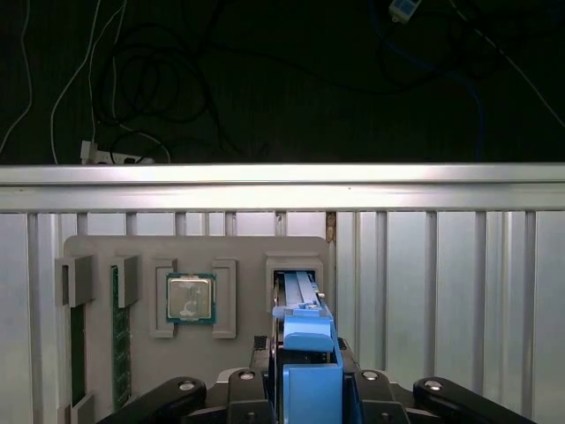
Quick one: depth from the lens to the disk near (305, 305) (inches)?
About 6.6 inches

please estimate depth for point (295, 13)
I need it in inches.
About 42.9 inches

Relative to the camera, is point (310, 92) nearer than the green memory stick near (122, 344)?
No

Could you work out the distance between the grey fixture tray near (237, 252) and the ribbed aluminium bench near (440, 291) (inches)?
About 6.5 inches

